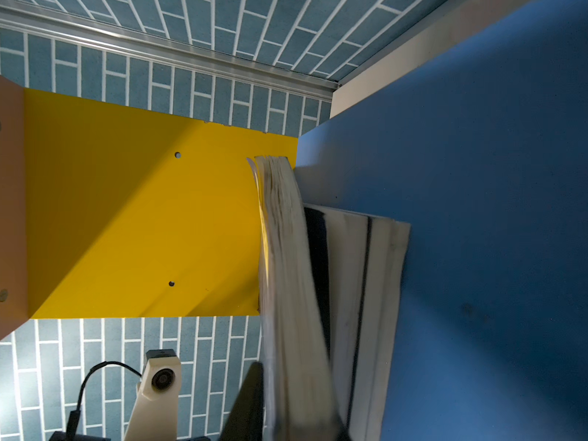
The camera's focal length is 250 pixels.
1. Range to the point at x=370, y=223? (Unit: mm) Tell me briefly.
The point at x=370, y=223 is at a depth of 113 mm.
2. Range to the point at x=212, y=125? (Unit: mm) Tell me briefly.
The point at x=212, y=125 is at a depth of 258 mm.
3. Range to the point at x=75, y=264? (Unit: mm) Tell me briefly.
The point at x=75, y=264 is at a depth of 229 mm.
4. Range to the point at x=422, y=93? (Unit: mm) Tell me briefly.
The point at x=422, y=93 is at a depth of 122 mm.
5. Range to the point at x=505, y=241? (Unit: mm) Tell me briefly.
The point at x=505, y=241 is at a depth of 84 mm.
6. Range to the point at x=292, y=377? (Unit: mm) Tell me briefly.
The point at x=292, y=377 is at a depth of 70 mm.
